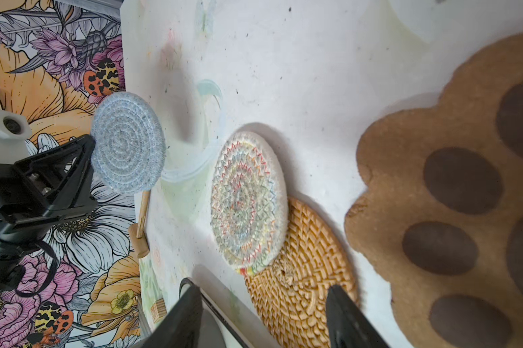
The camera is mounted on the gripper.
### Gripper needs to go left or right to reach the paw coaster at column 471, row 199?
I'm going with right.

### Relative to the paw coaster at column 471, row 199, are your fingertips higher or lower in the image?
The fingertips are lower in the image.

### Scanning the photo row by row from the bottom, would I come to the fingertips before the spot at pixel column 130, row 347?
No.

